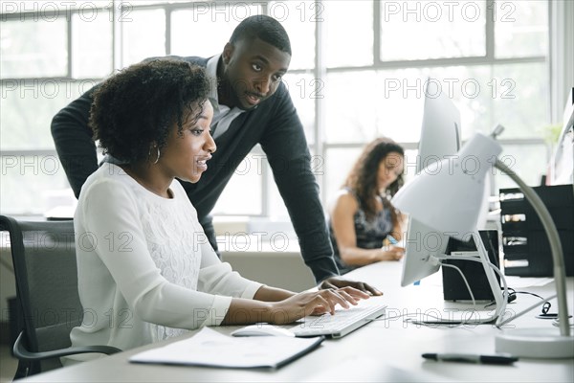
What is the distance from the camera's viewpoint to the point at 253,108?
2.29 m

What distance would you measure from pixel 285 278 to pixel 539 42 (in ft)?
8.95

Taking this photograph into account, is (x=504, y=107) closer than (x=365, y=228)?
No

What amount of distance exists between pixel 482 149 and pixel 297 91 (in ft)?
16.1

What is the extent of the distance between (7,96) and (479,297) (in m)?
5.60

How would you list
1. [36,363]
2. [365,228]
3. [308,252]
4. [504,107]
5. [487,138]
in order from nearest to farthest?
[487,138] → [36,363] → [308,252] → [365,228] → [504,107]

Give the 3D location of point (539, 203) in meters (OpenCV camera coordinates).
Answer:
(0.35, 0.02, 1.04)

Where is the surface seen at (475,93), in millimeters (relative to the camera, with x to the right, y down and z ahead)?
(1421, -738, 5656)

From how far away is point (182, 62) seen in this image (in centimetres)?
168

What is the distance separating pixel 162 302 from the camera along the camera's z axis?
1.35 m

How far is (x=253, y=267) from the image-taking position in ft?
14.8

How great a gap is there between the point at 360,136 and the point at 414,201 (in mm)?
4914

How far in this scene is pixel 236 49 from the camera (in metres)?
2.13

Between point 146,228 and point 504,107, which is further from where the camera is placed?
point 504,107

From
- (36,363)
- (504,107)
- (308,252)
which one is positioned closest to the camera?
(36,363)

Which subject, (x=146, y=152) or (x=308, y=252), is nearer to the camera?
(x=146, y=152)

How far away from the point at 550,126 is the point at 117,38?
11.5ft

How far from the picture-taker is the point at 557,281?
104 cm

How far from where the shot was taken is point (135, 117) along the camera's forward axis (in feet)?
5.27

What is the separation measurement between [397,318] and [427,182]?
0.53m

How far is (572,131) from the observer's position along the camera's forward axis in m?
2.48

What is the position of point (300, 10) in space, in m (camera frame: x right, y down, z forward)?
(0.11, -1.44, 5.96)

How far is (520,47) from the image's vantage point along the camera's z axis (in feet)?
18.4
